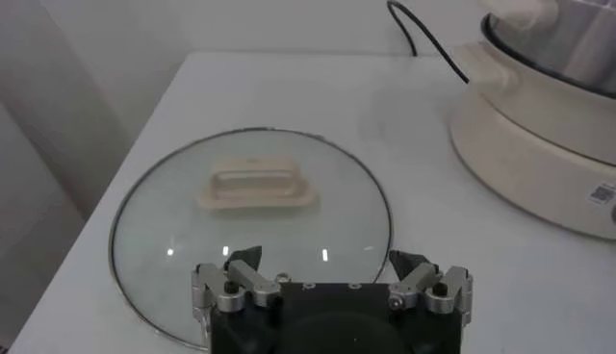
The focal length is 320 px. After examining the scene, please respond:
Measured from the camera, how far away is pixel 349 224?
334mm

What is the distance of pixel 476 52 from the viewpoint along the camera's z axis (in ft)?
1.146

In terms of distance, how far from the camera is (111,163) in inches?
31.60

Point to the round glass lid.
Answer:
(250, 231)

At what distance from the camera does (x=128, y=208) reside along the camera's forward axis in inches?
13.11

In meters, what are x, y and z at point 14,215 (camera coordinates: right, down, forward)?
(-0.567, 0.072, 0.603)

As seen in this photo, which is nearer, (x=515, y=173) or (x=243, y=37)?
(x=515, y=173)

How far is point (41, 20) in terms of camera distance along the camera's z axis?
0.571 metres

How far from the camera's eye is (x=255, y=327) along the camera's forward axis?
13.5 centimetres

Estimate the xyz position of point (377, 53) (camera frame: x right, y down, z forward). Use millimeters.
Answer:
(142, -260, 657)

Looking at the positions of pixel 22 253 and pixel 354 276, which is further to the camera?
pixel 22 253

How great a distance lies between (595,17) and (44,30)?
2.645 ft

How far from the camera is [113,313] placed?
26.1 cm

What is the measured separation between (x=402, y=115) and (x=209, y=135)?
0.296 meters

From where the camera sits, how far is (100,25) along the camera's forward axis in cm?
58.2

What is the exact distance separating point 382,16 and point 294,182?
457 mm

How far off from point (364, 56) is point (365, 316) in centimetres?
60.6

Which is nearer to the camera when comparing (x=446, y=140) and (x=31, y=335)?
(x=31, y=335)
